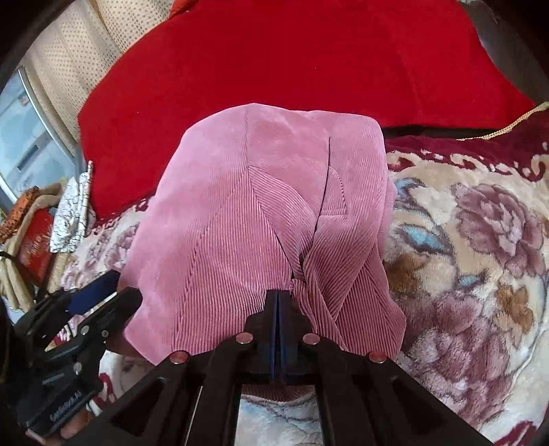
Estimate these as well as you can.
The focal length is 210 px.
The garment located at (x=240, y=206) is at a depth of 0.129 metres.
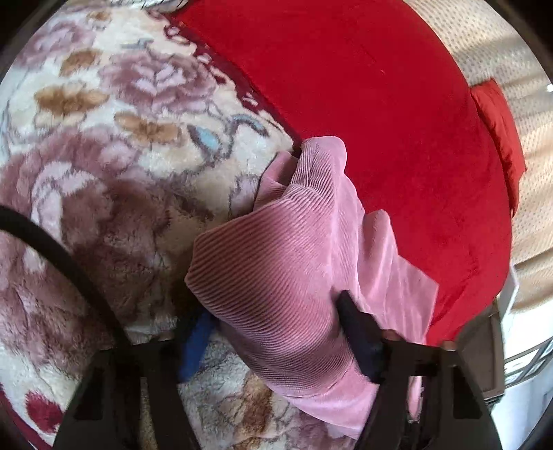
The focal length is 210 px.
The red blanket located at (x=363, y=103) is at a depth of 0.303 metres.
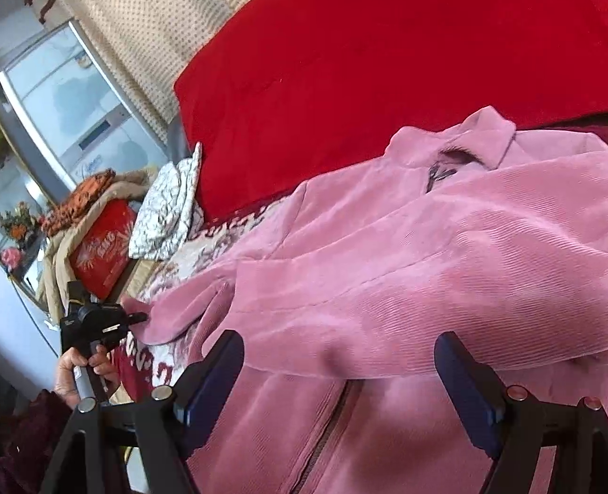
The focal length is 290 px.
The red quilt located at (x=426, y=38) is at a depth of 0.339 metres.
